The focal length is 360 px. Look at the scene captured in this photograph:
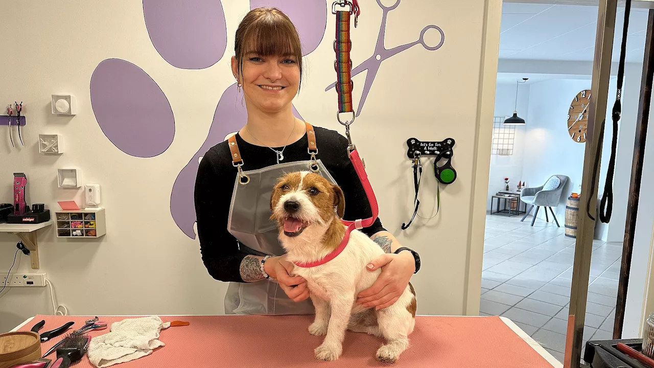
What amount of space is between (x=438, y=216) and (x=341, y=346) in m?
1.16

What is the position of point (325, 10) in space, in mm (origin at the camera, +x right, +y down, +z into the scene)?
(-9, -897, 1860)

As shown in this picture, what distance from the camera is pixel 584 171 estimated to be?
2.18ft

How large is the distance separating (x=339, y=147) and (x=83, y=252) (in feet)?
5.23

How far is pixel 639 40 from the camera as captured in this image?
5.04 meters

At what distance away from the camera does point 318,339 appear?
1.16 meters

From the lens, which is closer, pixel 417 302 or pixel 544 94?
pixel 417 302

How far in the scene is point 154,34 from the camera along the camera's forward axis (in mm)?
1821

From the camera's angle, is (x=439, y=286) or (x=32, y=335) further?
(x=439, y=286)

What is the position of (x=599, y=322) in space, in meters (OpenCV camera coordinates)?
(2.53, 1.29, 3.34)

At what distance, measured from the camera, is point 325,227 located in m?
0.98

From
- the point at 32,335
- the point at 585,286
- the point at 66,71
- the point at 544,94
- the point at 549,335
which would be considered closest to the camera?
the point at 585,286

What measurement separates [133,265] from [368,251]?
1.52 m

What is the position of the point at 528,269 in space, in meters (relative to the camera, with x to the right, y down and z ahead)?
(2.64, 1.12, 4.73)

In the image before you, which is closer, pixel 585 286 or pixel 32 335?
pixel 585 286

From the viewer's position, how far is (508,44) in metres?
5.46

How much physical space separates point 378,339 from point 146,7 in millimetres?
1861

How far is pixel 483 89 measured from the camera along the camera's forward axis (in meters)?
1.93

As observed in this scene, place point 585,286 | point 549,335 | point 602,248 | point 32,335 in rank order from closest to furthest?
point 585,286
point 32,335
point 549,335
point 602,248

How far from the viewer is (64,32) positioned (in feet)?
5.88

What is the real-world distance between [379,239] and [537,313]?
121 inches

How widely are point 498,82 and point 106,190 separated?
9.36 meters

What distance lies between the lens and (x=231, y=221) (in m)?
1.26
